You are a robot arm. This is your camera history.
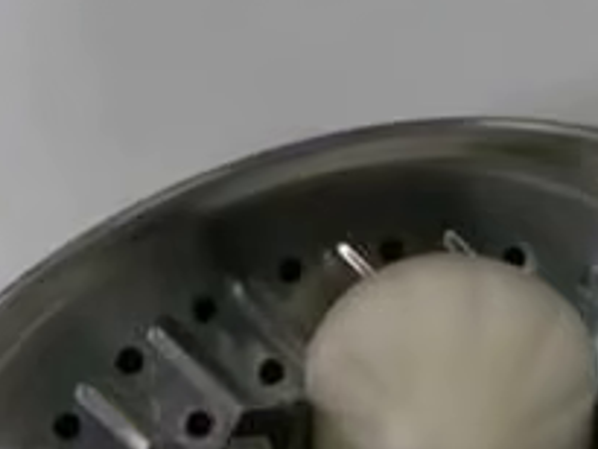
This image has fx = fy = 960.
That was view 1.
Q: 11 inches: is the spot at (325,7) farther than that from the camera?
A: Yes.
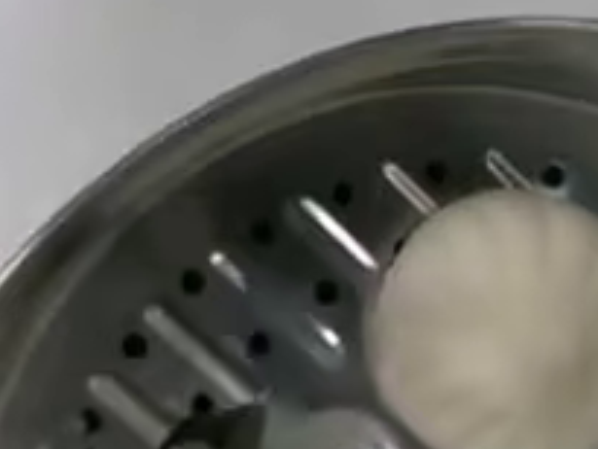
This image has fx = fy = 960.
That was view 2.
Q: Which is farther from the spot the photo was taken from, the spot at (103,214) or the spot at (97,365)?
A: The spot at (97,365).
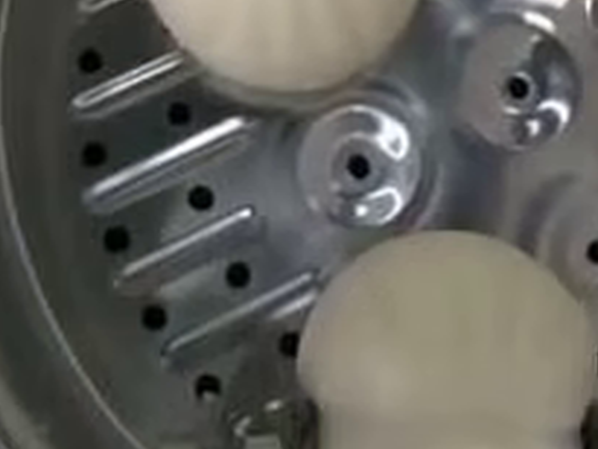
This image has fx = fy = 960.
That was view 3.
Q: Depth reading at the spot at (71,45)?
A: Roughly 10.1 inches.
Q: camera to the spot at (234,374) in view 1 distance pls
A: Roughly 10.0 inches.
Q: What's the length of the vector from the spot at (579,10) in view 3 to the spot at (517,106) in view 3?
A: Roughly 1.3 inches.
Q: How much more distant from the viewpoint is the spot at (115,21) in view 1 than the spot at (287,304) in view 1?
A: Roughly 5.6 inches.
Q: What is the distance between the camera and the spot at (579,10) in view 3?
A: Roughly 10.5 inches.
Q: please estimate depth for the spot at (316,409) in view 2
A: Roughly 10.5 inches.
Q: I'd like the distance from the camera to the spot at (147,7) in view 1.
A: Roughly 15.7 inches.
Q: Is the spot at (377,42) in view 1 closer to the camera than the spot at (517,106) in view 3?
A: No.
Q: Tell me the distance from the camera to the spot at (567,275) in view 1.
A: Roughly 10.4 inches.
